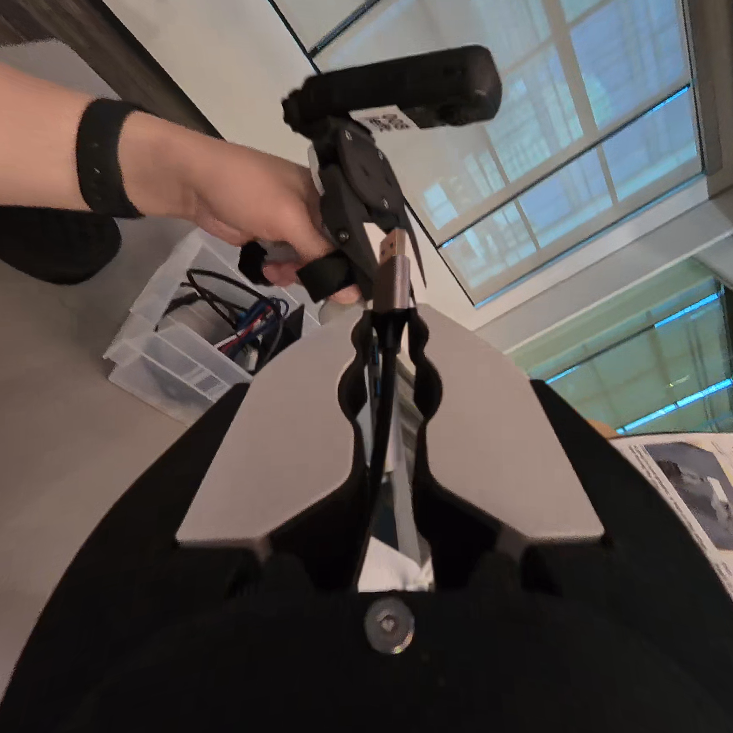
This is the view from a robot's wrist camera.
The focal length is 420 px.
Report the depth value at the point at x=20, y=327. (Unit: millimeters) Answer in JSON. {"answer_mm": 329}
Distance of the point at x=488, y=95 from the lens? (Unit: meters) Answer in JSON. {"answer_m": 0.195}
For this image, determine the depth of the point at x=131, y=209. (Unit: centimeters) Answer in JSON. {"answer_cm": 25.4}
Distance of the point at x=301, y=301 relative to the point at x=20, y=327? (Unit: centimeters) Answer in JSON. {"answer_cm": 28.9}
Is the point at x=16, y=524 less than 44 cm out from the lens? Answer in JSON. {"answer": true}
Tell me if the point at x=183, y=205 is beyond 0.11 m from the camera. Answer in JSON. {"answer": true}
